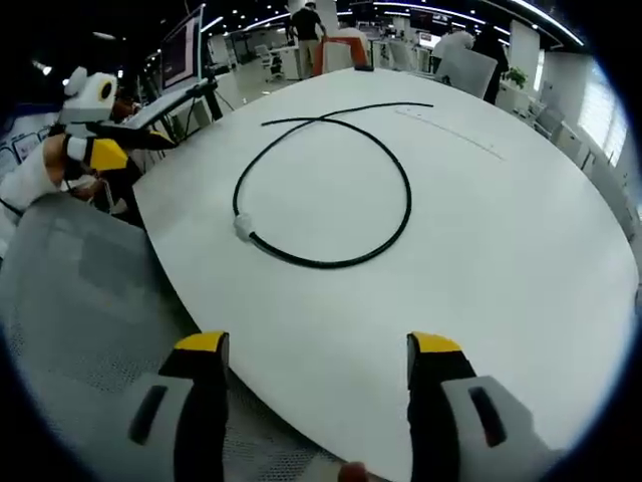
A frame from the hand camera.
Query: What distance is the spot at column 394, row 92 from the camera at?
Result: It's 522 millimeters away.
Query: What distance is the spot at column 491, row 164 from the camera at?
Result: It's 298 millimeters away.
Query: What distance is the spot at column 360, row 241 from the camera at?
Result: It's 231 millimeters away.
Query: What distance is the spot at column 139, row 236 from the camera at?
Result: It's 275 millimeters away.
